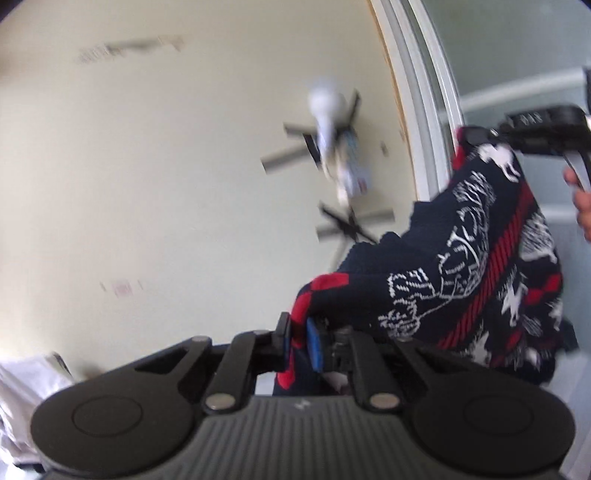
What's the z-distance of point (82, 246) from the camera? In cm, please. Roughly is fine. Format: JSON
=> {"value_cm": 40}
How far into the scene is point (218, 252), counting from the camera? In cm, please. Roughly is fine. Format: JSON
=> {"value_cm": 50}
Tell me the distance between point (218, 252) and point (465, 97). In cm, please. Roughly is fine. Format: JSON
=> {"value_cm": 69}
